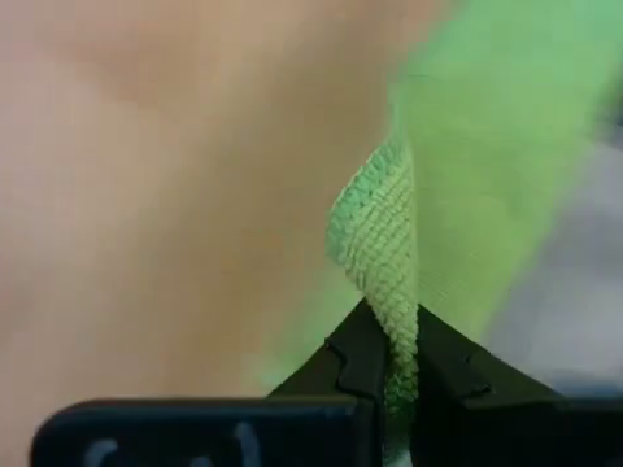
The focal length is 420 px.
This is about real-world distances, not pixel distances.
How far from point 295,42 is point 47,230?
0.201m

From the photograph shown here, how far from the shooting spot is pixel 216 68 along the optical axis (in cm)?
26.9

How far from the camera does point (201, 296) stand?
0.259 metres

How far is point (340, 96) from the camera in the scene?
1.081ft

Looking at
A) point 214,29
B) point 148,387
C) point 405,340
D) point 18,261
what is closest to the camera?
point 405,340

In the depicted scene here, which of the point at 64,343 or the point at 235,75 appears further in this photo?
the point at 235,75

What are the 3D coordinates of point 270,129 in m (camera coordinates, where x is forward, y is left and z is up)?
(0.291, 0.027, 0.071)

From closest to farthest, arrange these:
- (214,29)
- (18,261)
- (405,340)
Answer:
1. (405,340)
2. (18,261)
3. (214,29)

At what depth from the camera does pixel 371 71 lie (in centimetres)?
35.1

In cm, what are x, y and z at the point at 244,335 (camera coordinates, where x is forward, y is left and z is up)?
(27.4, 4.2, -6.5)

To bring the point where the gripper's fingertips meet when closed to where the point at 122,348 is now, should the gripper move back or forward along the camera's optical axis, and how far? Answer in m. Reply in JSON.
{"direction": "forward", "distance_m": 0.124}

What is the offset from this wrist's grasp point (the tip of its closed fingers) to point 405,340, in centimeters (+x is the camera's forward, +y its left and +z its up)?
(-2.9, 0.2, 0.0)

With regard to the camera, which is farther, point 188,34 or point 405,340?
point 188,34

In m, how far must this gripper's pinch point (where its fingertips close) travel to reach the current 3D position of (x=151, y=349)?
0.177

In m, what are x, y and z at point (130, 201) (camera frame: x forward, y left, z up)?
(0.237, 0.098, 0.017)

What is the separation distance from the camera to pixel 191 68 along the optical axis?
260 millimetres

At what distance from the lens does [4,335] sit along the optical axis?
20.4cm

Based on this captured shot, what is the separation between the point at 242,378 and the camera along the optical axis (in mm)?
272

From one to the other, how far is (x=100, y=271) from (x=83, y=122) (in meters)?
0.077

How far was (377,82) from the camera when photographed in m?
0.354

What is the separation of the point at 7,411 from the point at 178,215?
12.1 centimetres

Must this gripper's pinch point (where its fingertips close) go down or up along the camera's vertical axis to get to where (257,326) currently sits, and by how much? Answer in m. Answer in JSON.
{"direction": "down", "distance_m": 0.041}

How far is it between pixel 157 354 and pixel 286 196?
12.8cm

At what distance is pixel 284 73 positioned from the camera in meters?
0.300

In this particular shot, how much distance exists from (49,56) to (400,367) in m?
0.229

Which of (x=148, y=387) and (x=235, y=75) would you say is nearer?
(x=148, y=387)
